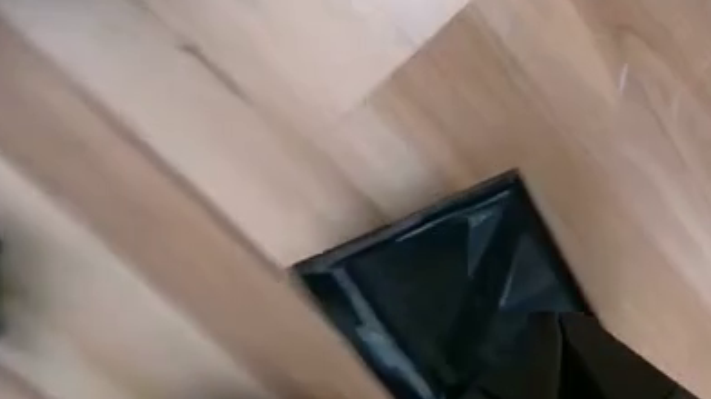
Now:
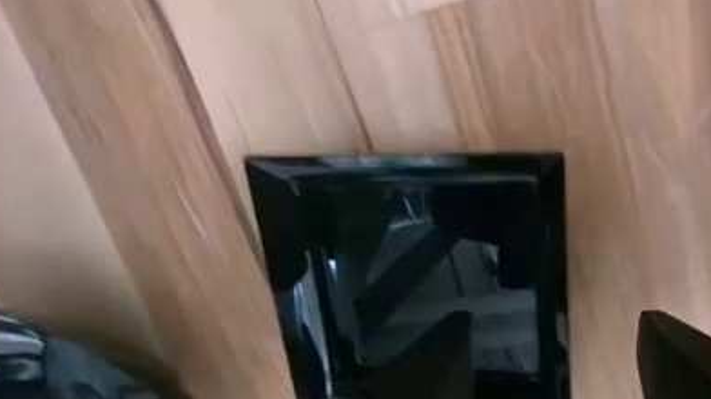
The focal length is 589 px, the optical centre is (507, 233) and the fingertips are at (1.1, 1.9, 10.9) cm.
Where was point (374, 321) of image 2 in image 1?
[459, 348]
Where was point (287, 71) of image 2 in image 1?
[295, 188]
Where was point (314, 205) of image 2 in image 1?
[359, 278]
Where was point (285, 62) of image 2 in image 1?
[292, 181]
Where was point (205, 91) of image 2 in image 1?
[246, 225]
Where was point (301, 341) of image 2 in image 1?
[401, 384]
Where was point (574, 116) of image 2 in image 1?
[521, 127]
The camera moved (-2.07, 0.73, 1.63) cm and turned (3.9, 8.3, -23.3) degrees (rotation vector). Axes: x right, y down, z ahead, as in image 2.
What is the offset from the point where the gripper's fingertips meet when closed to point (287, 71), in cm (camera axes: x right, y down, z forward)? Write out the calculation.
In image 1: (295, 188)
Lens distortion: small
Without the rotation = (295, 188) rotated by (-3.9, -8.3, 23.3) degrees = (227, 123)
Disparity in x = 227 - 287 = -60 px
Pixels from centre = 227 - 507 = -280 px
Depth = (focal length * move right - pixels from centre * move ahead) / disparity = (589 * (-2.07) - (-280) * 1.63) / (-60) = (-1219.23 - (-456.4)) / (-60) = -762.83 / (-60) = 12.7 cm
Right of the camera = (x - centre x) * depth / focal length = (287 - 507) * 12.7 / 589 = -4.7 cm
Down from the camera = (y - centre y) * depth / focal length = (71 - 233) * 12.7 / 589 = -3.5 cm
Offset = (right, down, depth) - fingertips = (-4.7, -3.5, 12.7) - (1.1, 1.9, 10.9) = (-5.8, -5.4, 1.8) cm
Between the fingers? no
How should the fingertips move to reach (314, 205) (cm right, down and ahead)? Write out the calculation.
In image 1: (359, 278)
Lens distortion: small
Without the rotation = (359, 278) rotated by (-3.9, -8.3, 23.3) degrees = (251, 237)
Disparity in x = 251 - 314 = -63 px
Pixels from centre = 251 - 507 = -256 px
Depth = (focal length * move right - pixels from centre * move ahead) / disparity = (589 * (-2.07) - (-256) * 1.63) / (-63) = (-1219.23 - (-417.28)) / (-63) = -801.95 / (-63) = 12.7 cm
Right of the camera = (x - centre x) * depth / focal length = (314 - 507) * 12.7 / 589 = -4.2 cm
Down from the camera = (y - centre y) * depth / focal length = (205 - 233) * 12.7 / 589 = -0.6 cm
Offset = (right, down, depth) - fingertips = (-4.2, -0.6, 12.7) - (1.1, 1.9, 10.9) = (-5.3, -2.5, 1.8) cm
Between the fingers? no
